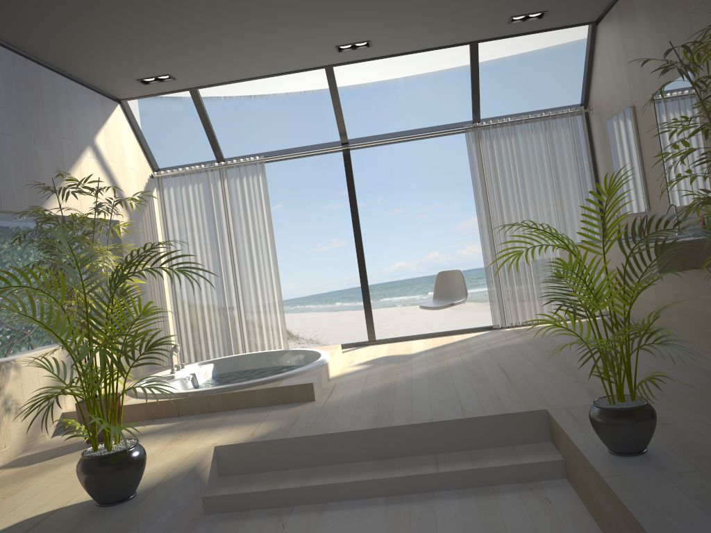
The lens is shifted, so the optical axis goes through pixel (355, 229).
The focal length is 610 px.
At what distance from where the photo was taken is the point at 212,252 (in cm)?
641

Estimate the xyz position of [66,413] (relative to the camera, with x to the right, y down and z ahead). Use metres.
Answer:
(-2.05, 1.31, 4.37)

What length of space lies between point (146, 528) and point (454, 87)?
49.9 ft

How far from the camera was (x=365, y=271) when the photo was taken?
21.0ft

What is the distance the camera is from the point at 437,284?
6.06 meters

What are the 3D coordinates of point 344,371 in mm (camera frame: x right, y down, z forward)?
(-90, 1182, 5114)

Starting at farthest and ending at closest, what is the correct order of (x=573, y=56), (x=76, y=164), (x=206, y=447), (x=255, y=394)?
(x=573, y=56) → (x=76, y=164) → (x=255, y=394) → (x=206, y=447)

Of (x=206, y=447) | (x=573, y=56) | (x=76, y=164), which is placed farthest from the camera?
(x=573, y=56)

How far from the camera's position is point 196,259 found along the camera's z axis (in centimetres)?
641

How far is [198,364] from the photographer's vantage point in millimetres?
5679

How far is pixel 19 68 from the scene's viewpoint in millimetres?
4443

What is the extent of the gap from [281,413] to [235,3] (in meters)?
2.76

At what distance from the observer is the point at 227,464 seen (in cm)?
343

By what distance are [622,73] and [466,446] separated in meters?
3.50

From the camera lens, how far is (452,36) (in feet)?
17.9

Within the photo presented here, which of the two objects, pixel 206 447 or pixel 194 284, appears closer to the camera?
pixel 206 447

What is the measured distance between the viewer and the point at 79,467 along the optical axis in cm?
271

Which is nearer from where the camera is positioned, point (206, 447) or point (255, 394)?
point (206, 447)

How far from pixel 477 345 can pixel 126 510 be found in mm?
3534

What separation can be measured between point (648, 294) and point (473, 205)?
11.5 metres

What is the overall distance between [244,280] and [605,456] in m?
4.47

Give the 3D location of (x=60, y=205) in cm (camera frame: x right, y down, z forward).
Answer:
(-196, -16, 407)

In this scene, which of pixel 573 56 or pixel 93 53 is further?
pixel 573 56
